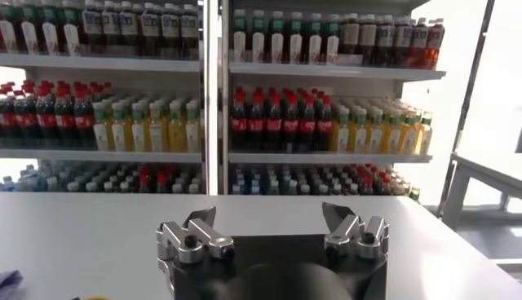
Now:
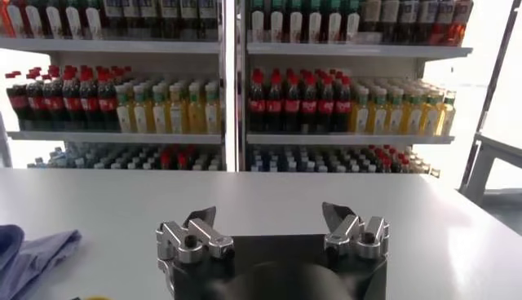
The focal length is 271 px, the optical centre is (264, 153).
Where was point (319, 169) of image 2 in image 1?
[301, 188]
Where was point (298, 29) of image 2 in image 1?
[279, 50]
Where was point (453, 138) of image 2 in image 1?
[431, 157]
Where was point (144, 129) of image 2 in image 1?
[122, 147]
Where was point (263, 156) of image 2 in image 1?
[245, 175]
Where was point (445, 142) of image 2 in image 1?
[424, 161]
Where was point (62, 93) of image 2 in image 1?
[35, 109]
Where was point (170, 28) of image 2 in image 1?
[150, 46]
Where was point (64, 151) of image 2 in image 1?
[36, 169]
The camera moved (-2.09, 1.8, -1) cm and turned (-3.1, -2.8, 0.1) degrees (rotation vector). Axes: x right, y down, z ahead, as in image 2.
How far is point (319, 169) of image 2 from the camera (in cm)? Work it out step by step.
In image 1: (301, 188)
Lens distortion: small
Corrected for the turn = (301, 188) rotated by (3.1, 2.8, -0.1) degrees = (314, 173)
Disparity in x = 314 - 319 = -5 px, too small to triangulate
Depth ~ 118.0 cm
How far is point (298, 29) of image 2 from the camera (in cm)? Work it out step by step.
In image 1: (279, 50)
Lens distortion: small
Corrected for the turn = (279, 50) rotated by (3.1, 2.8, -0.1) degrees = (293, 32)
Disparity in x = 293 - 298 = -5 px, too small to triangulate
Depth ~ 104.2 cm
